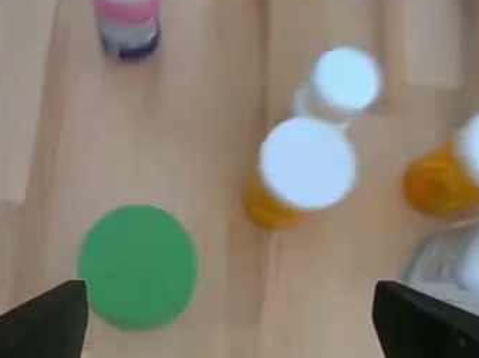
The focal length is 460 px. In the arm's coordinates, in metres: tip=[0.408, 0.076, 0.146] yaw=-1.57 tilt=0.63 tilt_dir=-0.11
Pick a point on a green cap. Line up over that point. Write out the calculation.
Green cap: pixel (137, 252)
Spot straight below the gripper: (190, 324)
Gap right in the picture ~ -0.026 m
Gap up in the picture ~ 0.022 m
Picture right, in the arm's axes = (cos(yaw), sin(yaw)) = (cos(-1.57), sin(-1.57)) = (0.001, -1.000)
Picture up, in the arm's axes = (-sin(yaw), cos(yaw)) = (1.000, 0.001)
Move = gap right * picture right + gap up * picture up = -0.026 * (0.001, -1.000) + 0.022 * (1.000, 0.001) = (0.022, 0.026) m
New position = tip + move = (0.408, 0.076) + (0.022, 0.026) = (0.430, 0.102) m
Length of the move = sqrt(0.022**2 + 0.026**2) = 0.034 m
Lined up already (within 0.02 m)? 0.034 >= 0.02, so no
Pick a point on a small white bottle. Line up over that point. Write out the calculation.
Small white bottle: pixel (340, 90)
Spot straight below the gripper: (190, 324)
Gap right in the picture ~ 0.067 m
Gap up in the picture ~ 0.108 m
Picture right, in the arm's axes = (cos(yaw), sin(yaw)) = (cos(-1.57), sin(-1.57)) = (0.001, -1.000)
Picture up, in the arm's axes = (-sin(yaw), cos(yaw)) = (1.000, 0.001)
Move = gap right * picture right + gap up * picture up = 0.067 * (0.001, -1.000) + 0.108 * (1.000, 0.001) = (0.108, -0.067) m
New position = tip + move = (0.408, 0.076) + (0.108, -0.067) = (0.516, 0.009) m
Length of the move = sqrt(0.108**2 + (-0.067)**2) = 0.127 m
Lined up already (within 0.02 m)? 0.127 >= 0.02, so no
